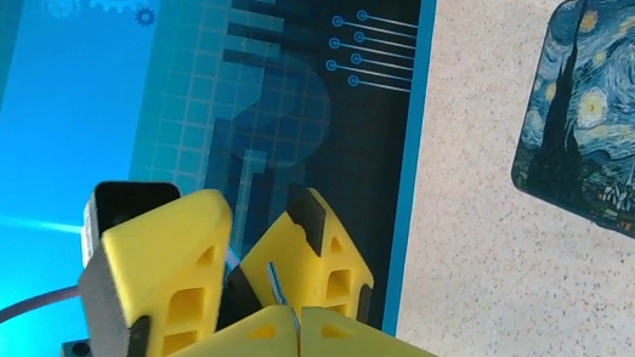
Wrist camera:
approach-axis distance from the gripper tips to the starry-night painting: 0.17 meters.
the starry-night painting L/R of the gripper: Right.
